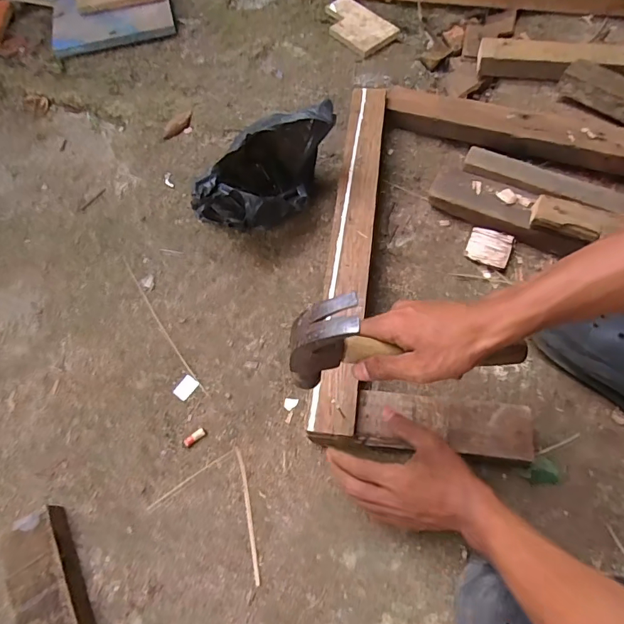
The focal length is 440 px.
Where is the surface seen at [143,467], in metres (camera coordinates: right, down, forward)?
(-0.208, 0.191, 0.568)

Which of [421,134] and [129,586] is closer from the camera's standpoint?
[129,586]

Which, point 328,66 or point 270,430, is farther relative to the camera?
point 328,66

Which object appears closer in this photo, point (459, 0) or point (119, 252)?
point (119, 252)

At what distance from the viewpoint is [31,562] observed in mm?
496

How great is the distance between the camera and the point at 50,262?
2.301ft

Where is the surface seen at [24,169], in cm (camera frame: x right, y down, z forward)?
(-51.1, -25.5, 78.6)

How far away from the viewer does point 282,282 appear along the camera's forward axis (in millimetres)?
653

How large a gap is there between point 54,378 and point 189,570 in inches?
12.22

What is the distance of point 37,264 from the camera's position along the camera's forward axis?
0.698 m

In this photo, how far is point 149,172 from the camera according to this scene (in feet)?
2.440

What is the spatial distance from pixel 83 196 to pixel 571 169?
81.7 cm

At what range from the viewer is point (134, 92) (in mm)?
816

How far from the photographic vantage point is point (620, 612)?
0.278 m

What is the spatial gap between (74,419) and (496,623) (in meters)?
0.531

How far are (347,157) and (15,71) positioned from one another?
2.329 ft

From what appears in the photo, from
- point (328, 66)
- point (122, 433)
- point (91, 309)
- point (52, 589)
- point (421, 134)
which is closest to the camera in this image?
point (52, 589)

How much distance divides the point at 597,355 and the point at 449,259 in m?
0.230

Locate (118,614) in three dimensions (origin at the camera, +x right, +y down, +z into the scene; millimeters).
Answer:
(-209, 327, 508)

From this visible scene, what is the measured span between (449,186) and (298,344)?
1.396 feet

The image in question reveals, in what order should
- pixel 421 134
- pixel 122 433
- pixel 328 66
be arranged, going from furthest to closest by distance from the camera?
pixel 328 66 → pixel 421 134 → pixel 122 433

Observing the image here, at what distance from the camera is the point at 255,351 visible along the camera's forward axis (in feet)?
2.023

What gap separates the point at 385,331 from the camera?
374 millimetres
